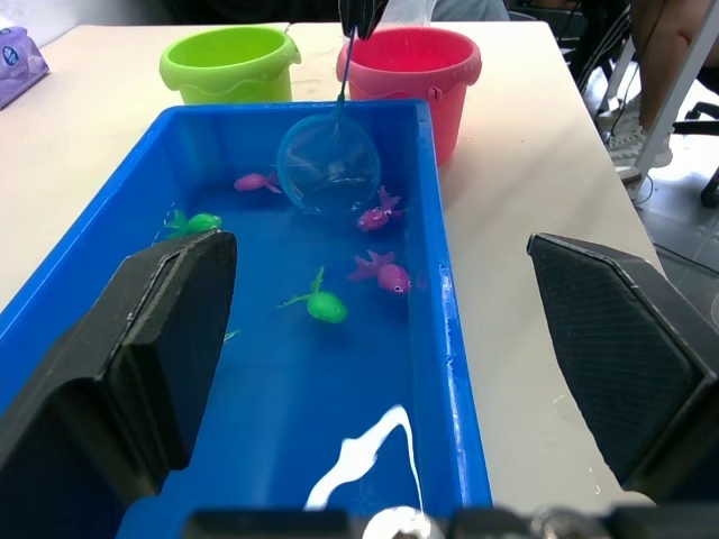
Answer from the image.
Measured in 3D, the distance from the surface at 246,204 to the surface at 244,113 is 0.06 m.
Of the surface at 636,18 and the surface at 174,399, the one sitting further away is the surface at 636,18.
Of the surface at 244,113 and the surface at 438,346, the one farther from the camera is the surface at 244,113.
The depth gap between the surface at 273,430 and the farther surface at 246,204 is 0.13 m.
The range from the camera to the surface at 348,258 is 0.28 m.
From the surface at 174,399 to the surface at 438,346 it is 0.11 m.
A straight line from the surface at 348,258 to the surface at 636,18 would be 1.42 m long.
